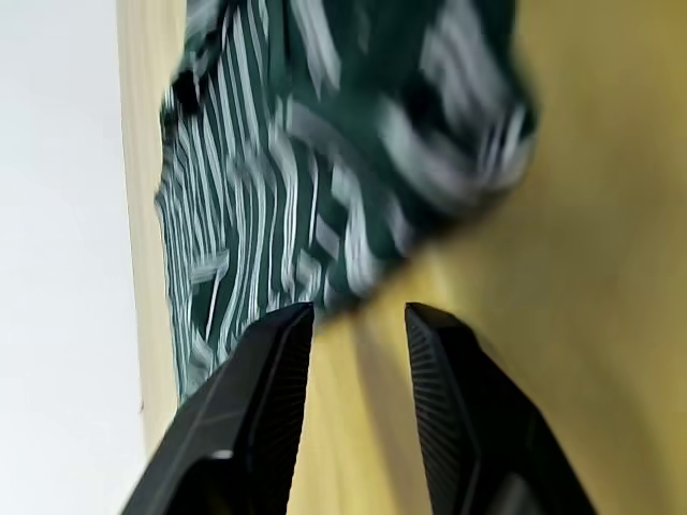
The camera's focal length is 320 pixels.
Say the depth of point (x=350, y=430). Give it in inches.
=> approx. 5.0 inches
What's the depth to point (x=189, y=131) (inches)?
=> approx. 10.4 inches
is the camera less than 8 inches away from point (x=471, y=246)
Write 1 for yes and 0 for no.
=> 1
What depth would a depth sensor at the camera report for point (x=412, y=269) (inches)?
=> approx. 3.7 inches
checking depth order, point (x=649, y=290) or point (x=332, y=251) nearer the camera?
=> point (x=649, y=290)
